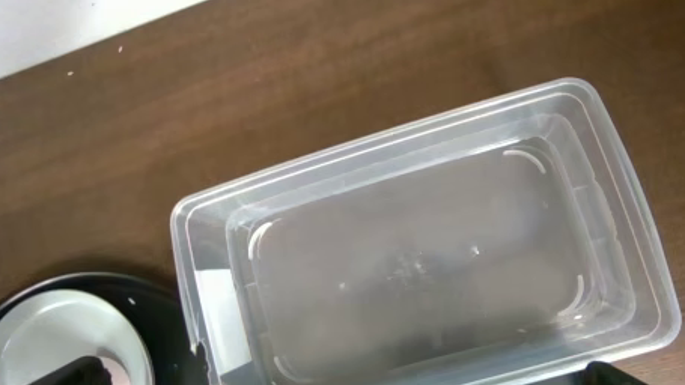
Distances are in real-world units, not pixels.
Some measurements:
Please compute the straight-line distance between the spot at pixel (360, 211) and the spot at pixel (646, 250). approx. 22.3 cm
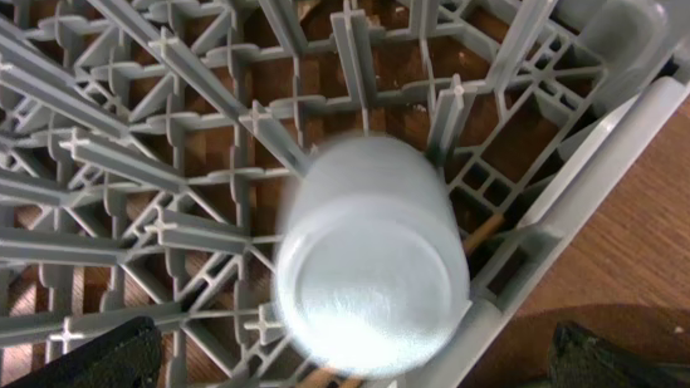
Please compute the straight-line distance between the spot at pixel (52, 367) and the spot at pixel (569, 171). approx. 16.7 cm
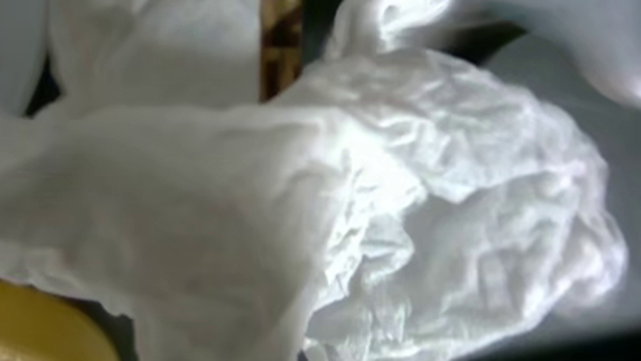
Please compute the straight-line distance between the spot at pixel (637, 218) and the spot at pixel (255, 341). approx. 20.3 cm
